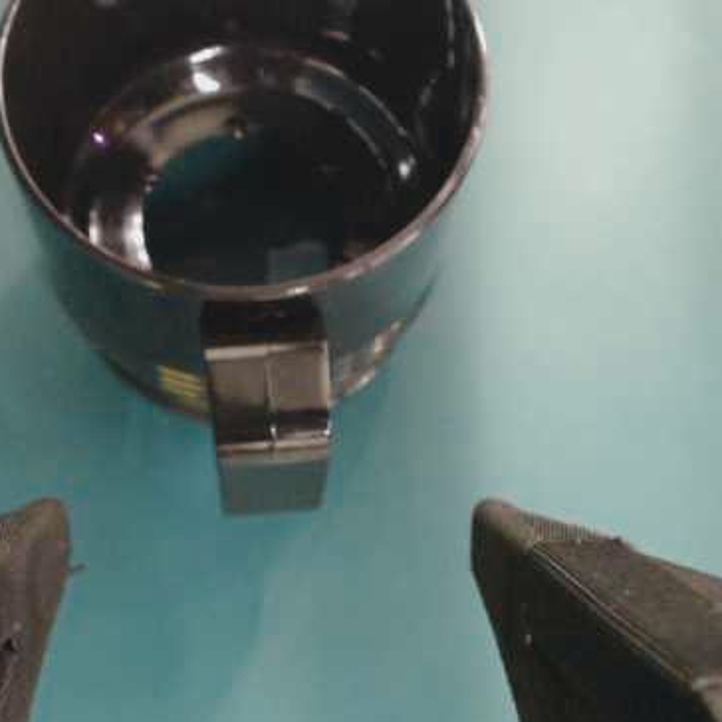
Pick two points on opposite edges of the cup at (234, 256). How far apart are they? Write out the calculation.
Real span ≈ 6.0 cm
Edge pixels: (46, 256), (439, 256)
Apparent span = 439 − 46 = 393 px
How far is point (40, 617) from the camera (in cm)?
15.2
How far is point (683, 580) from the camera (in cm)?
12.5
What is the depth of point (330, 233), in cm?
23.6
